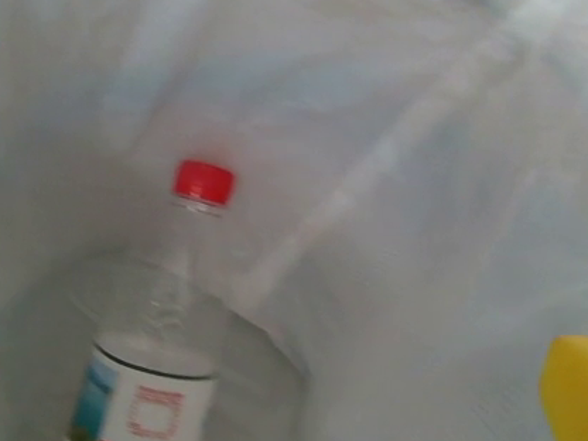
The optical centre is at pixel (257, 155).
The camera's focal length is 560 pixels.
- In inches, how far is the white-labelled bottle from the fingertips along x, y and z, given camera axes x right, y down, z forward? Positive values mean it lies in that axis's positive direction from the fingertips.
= (-2.2, 3.6, 6.4)
